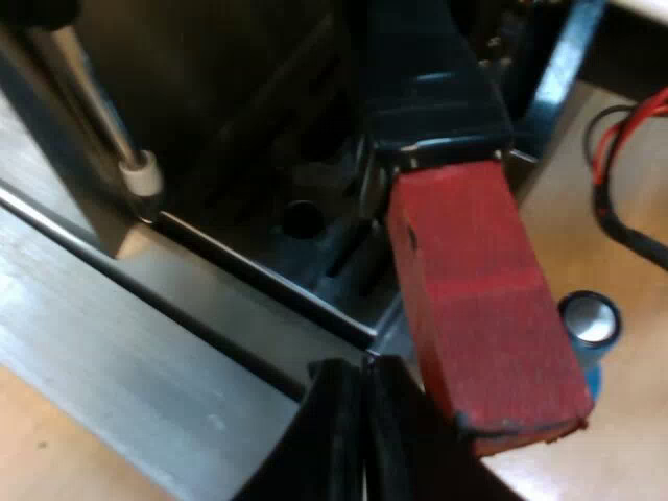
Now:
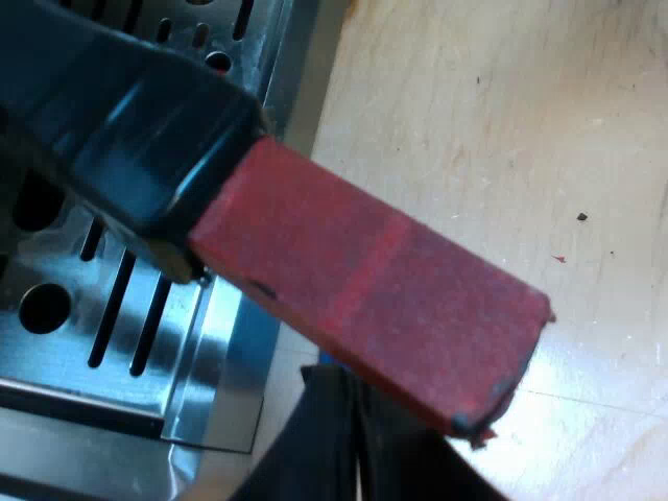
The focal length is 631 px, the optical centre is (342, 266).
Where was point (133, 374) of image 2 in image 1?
[359, 294]
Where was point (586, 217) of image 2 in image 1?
out of view
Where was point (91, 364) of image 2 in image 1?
[329, 275]
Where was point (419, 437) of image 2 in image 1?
on the gripper
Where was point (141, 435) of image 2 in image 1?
[352, 343]
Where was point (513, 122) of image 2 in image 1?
out of view
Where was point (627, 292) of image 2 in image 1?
out of view
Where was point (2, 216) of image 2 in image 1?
[288, 142]
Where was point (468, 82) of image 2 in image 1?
out of view
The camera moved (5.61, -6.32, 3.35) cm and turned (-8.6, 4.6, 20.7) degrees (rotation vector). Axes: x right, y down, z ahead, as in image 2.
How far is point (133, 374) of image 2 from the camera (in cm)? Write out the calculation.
Match in image 1: (359, 294)
Lens distortion: small
Without the rotation = (359, 294) rotated by (8.6, -4.6, -20.7) degrees = (301, 202)
Disparity in y = 202 - 374 = -172 px
Pixels from centre = 202 - 266 = -64 px
Depth = (focal length × move down - pixels from centre × move ahead) / disparity = (631 × (-6.32) - (-64) × 3.35) / (-172) = (-3987.92 - (-214.4)) / (-172) = -3773.52 / (-172) = 21.9 cm
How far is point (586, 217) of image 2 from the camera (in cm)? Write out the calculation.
Match in image 1: out of view, so can't triangulate
Estimated depth ≈ 28.8 cm
